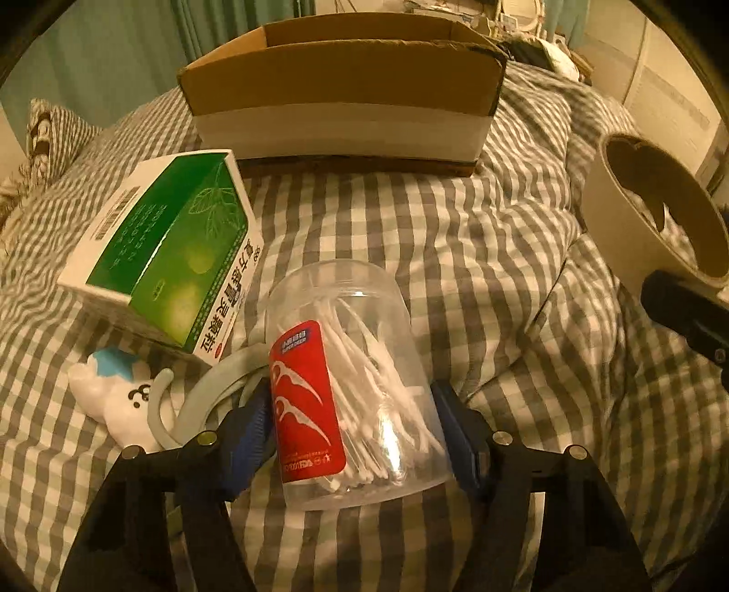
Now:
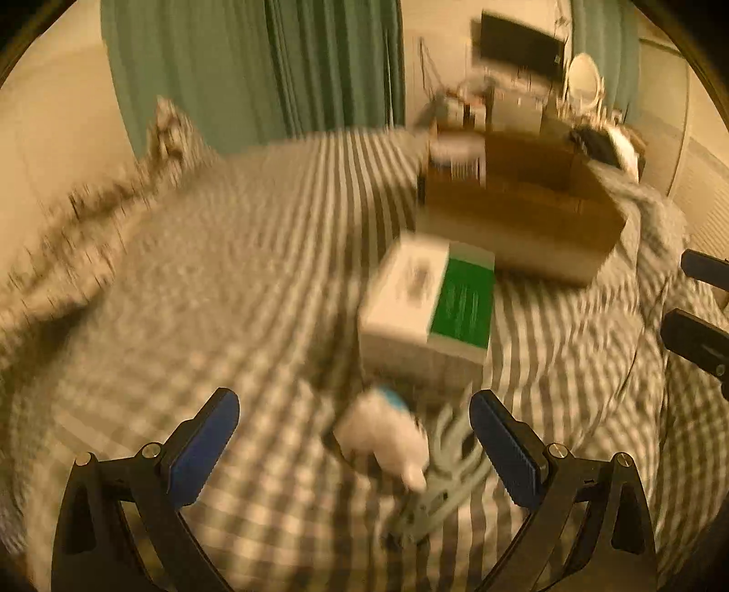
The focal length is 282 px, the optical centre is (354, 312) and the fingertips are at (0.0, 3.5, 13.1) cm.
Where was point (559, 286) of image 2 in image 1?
[412, 174]
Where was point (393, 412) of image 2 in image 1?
[101, 381]
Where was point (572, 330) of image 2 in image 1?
[431, 230]
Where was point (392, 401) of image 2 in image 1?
[103, 368]
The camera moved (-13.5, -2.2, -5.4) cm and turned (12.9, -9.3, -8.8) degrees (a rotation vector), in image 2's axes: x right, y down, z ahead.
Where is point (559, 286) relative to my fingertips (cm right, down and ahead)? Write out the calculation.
In image 1: (412, 174)
Lens distortion: too large to triangulate
Estimated depth: about 24.5 cm
Right of the camera: about 22.2 cm
Down from the camera: about -2.8 cm
From the fingertips = (right, down, depth) - fingertips = (22.2, -2.8, 24.5) - (0.0, 3.5, 13.1) = (22.2, -6.3, 11.4) cm
If I closed now, would that point be between the fingertips? no
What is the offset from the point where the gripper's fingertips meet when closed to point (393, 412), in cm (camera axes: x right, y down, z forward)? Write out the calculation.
In image 1: (101, 381)
Lens distortion: too large to triangulate
Estimated depth: about 15.5 cm
Right of the camera: about 2.3 cm
Down from the camera: about 5.8 cm
From the fingertips = (right, down, depth) - fingertips = (2.3, 5.8, 15.5) - (0.0, 3.5, 13.1) = (2.3, 2.3, 2.4) cm
If I closed now, would that point be between the fingertips? no
